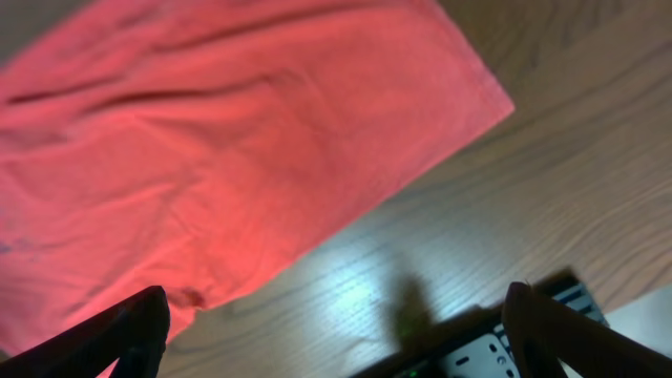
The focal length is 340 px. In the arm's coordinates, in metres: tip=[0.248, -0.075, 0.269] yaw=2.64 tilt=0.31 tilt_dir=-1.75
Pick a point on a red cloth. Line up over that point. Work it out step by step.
Red cloth: pixel (217, 124)
Spot straight below the gripper: (360, 184)
Error right in the image ≈ -0.160 m
Error up in the image ≈ 0.064 m
Image right, in the arm's axes = (cos(yaw), sin(yaw)) = (cos(2.64), sin(2.64)) = (-0.877, 0.481)
Image up, in the arm's axes = (-sin(yaw), cos(yaw)) = (-0.481, -0.877)
Move = error right × image right + error up × image up = -0.160 × (-0.877, 0.481) + 0.064 × (-0.481, -0.877) = (0.110, -0.133) m
New position = tip + move = (0.248, -0.075) + (0.110, -0.133) = (0.358, -0.208) m
Distance to move = √(0.110² + (-0.133)²) = 0.173 m
Lined up before moving (within 0.02 m)? 0.173 ≥ 0.02, so no
